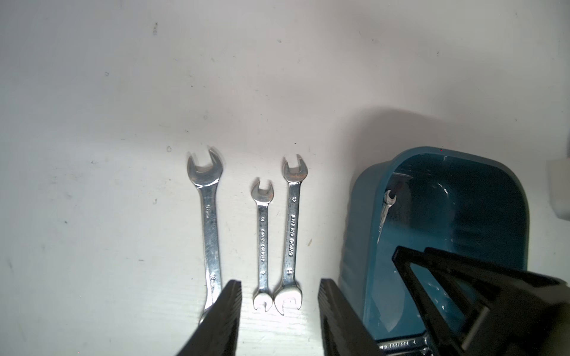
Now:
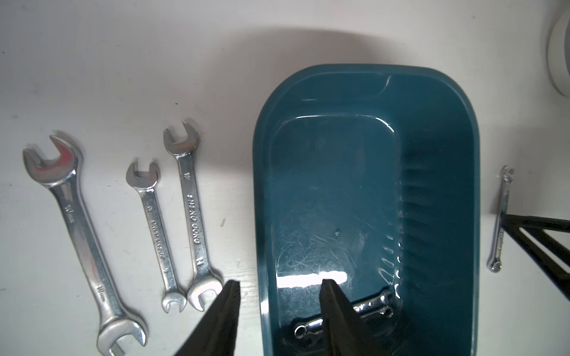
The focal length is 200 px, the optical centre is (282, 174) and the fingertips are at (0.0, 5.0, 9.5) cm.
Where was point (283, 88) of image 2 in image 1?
[401, 157]
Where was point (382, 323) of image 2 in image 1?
out of view
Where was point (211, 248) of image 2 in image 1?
[297, 262]
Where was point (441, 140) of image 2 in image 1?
[496, 214]
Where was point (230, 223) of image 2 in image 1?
[315, 244]
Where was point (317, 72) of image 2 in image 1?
[424, 151]
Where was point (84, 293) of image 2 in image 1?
[197, 277]
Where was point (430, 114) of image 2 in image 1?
[488, 192]
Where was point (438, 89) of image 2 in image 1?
[504, 178]
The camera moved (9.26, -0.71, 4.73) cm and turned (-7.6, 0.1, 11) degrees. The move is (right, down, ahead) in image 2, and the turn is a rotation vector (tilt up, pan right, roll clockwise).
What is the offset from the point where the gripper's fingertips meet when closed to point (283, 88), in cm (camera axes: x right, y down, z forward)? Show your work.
In image 1: (401, 157)
Lens distortion: small
With the camera's turn undone = (401, 157) rotated by (7.6, -0.1, -11) degrees = (396, 107)
Disparity in x = 396 - 283 = 113 px
Pixels from centre = 396 - 282 = 114 px
Depth = (focal length * move right - pixels from centre * move ahead) / disparity = (200 * 9.26 - 114 * 4.73) / 113 = (1852 - 539.22) / 113 = 1312.78 / 113 = 11.6 cm
Right of the camera ~ 0.1 cm
Down from the camera ~ -4.7 cm
From the fingertips = (right, down, depth) - fingertips = (0.1, -4.7, 11.6) - (0.0, 5.0, 9.5) = (0.1, -9.7, 2.1) cm
Would the fingertips close on that exact spot? no
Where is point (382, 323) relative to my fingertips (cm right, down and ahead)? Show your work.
In image 1: out of view, so can't triangulate
Depth by eye ~ 20.7 cm
Right of the camera ~ 10.4 cm
Down from the camera ~ 14.5 cm
From the fingertips = (right, down, depth) - fingertips = (10.4, 14.5, 20.7) - (0.0, 5.0, 9.5) = (10.4, 9.5, 11.2) cm
Would the fingertips close on that exact spot? no
